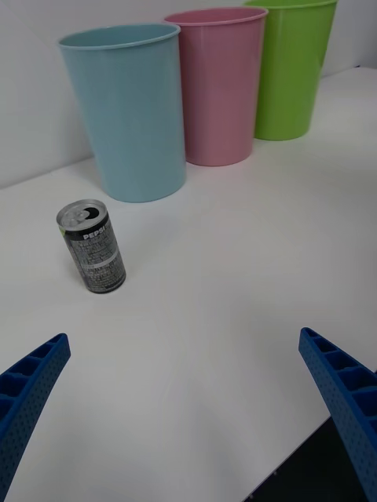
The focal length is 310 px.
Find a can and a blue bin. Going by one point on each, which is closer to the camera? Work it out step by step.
Can: at (88, 230), depth ≈ 30.8 cm
Blue bin: at (129, 95), depth ≈ 39.1 cm
Compare the depths: 30.8 < 39.1
Closer: can
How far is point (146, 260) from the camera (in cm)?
40.7
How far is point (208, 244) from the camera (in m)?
0.420
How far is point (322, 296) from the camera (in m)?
0.339
